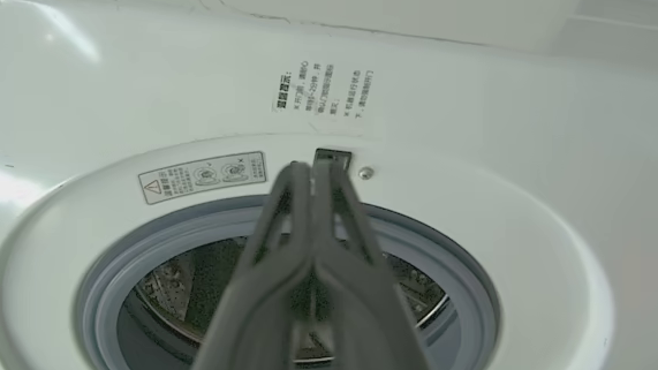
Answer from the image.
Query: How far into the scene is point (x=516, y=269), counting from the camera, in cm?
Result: Roughly 43 centimeters
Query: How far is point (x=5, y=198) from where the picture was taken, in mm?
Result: Roughly 339 millimeters
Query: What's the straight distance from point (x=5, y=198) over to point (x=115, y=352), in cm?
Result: Roughly 19 centimeters
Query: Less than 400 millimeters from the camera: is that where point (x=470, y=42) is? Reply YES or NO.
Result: YES
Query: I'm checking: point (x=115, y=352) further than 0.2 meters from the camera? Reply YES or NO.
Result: YES
